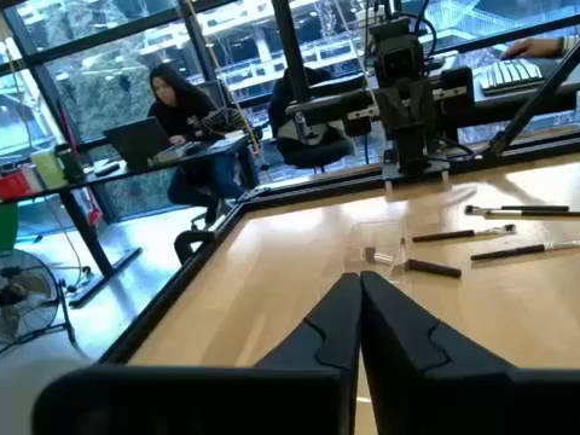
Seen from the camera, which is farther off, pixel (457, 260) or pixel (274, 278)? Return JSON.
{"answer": "pixel (274, 278)"}
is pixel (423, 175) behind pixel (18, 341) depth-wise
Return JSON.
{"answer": false}
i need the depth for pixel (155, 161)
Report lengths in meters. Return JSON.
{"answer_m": 2.62}
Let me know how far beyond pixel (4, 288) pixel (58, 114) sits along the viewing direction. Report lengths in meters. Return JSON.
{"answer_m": 1.21}
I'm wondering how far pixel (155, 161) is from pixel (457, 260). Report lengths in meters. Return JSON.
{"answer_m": 2.45}
